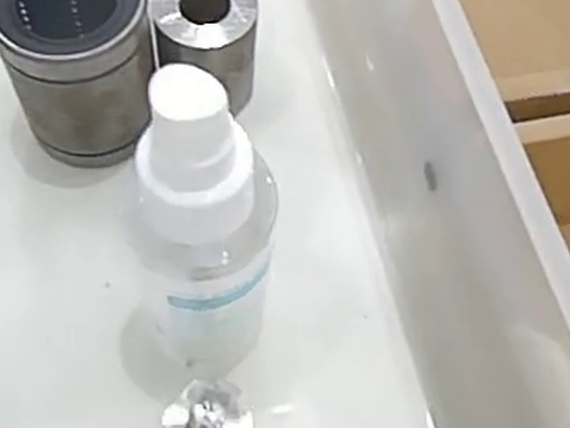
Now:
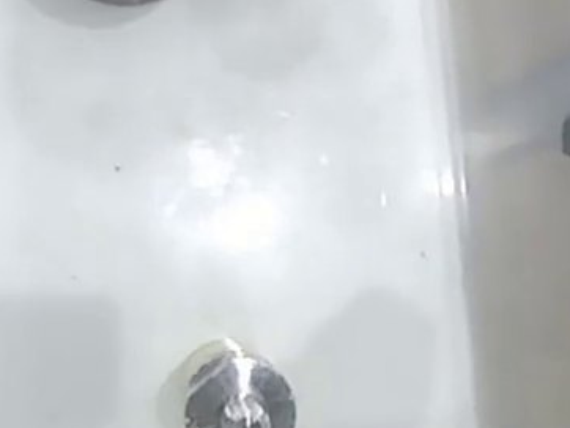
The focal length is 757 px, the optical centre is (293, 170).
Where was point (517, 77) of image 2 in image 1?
[395, 156]
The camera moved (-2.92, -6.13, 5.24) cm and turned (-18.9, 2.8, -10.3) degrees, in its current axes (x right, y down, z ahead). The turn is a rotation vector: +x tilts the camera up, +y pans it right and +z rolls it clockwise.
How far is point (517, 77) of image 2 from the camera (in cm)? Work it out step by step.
In image 1: (395, 156)
Lens distortion: small
Corrected for the turn = (395, 156) rotated by (18.9, -2.8, 10.3) degrees = (387, -86)
Disparity in y = -86 − 77 = -163 px
Pixels from centre = -86 − 170 = -256 px
Depth = (focal length × move down − pixels from centre × move ahead) / disparity = (757 × (-6.13) − (-256) × 5.24) / (-163) = (-4640.41 − (-1341.44)) / (-163) = -3298.97 / (-163) = 20.2 cm
